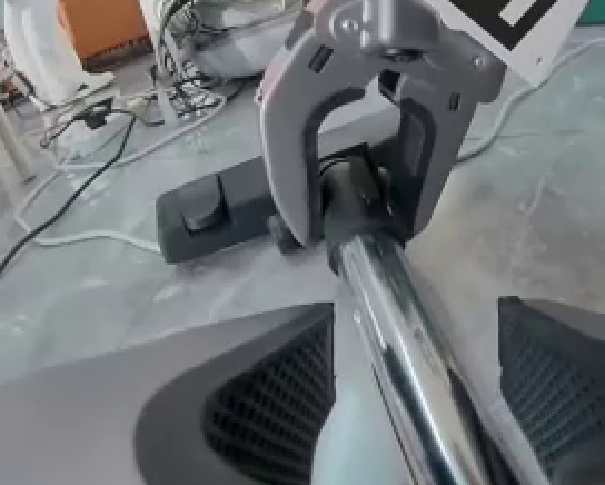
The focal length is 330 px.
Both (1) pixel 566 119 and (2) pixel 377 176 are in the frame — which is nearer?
(2) pixel 377 176

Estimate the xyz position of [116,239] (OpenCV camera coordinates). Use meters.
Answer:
(-0.188, 0.004, 0.353)

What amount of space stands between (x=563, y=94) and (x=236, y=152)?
422 millimetres

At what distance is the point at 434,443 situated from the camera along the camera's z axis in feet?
0.306

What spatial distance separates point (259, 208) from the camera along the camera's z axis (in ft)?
0.822

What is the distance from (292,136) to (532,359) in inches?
5.05

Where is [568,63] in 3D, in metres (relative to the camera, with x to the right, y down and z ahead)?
(0.404, -0.265, 0.359)

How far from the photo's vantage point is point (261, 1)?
499 mm

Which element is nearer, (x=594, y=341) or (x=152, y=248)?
(x=594, y=341)

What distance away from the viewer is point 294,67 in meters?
0.133

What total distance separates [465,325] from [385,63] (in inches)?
5.55

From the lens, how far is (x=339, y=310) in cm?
20.9

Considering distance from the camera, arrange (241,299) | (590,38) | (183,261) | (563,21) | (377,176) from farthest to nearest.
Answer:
(590,38) → (183,261) → (241,299) → (377,176) → (563,21)

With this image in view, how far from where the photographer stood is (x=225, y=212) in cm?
25.7

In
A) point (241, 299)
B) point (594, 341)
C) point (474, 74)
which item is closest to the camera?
point (594, 341)

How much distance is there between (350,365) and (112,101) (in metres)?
0.796

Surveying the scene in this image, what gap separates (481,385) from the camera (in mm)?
146

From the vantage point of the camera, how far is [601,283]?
0.477ft

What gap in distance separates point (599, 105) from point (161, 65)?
0.645m

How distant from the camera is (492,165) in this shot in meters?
0.251

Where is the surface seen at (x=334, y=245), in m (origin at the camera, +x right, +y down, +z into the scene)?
(0.015, 0.002, 0.167)

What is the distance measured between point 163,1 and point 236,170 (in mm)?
542

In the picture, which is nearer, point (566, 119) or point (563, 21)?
point (563, 21)
